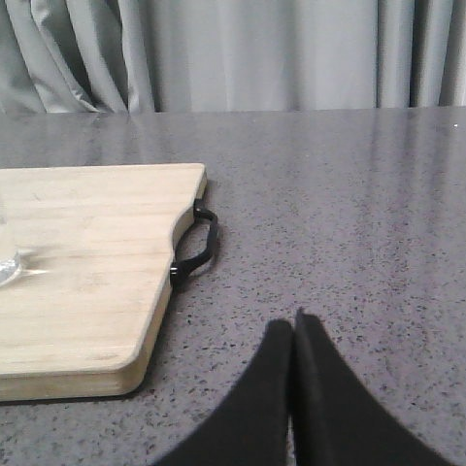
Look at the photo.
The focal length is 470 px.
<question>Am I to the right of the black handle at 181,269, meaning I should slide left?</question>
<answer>yes</answer>
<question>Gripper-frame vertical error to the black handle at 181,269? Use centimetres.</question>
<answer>The up/down move of the end effector in its own frame that lines it up with the black handle at 181,269 is 5.5cm down.</answer>
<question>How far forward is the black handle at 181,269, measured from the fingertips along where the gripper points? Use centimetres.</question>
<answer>Moving straight along its axis, the tool tip reaches the level of the black handle at 181,269 after 15.9cm.</answer>
